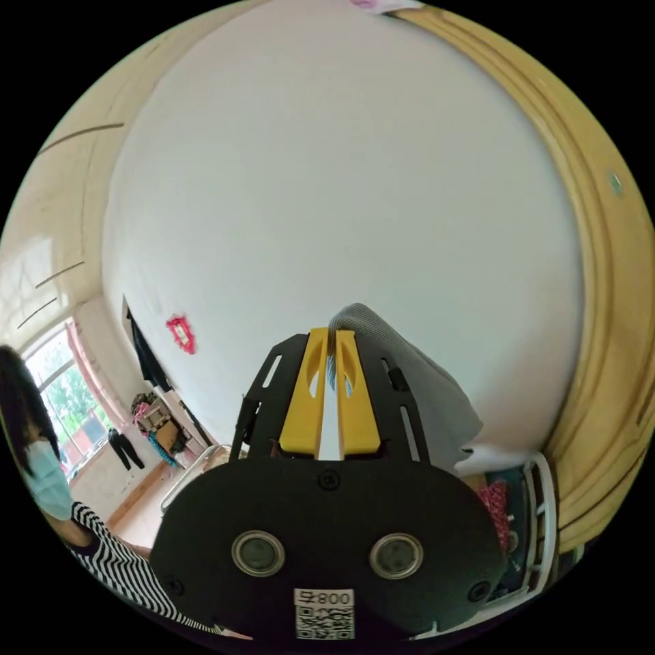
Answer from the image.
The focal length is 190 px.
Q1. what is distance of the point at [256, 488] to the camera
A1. 4.2 cm

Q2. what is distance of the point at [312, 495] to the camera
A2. 4.2 cm

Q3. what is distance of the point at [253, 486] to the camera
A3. 4.2 cm

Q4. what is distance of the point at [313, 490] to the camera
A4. 4.3 cm

